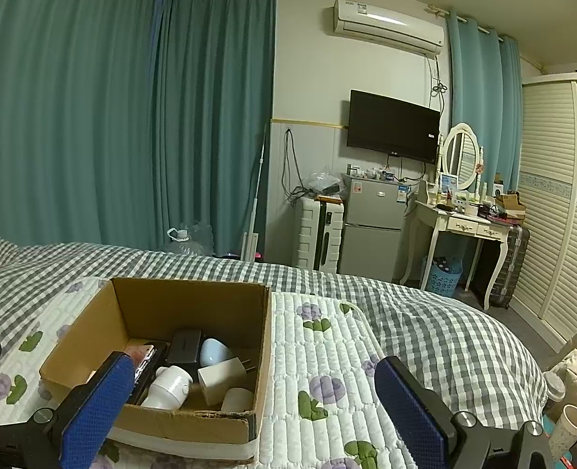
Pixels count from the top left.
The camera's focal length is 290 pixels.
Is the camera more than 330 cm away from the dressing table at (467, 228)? no
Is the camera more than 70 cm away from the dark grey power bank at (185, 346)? no
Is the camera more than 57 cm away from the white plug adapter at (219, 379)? no
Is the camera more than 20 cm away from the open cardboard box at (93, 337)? yes
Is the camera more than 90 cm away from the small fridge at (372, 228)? yes
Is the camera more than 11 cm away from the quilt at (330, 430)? yes
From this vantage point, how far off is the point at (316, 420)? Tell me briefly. Maybe 27.2 cm.
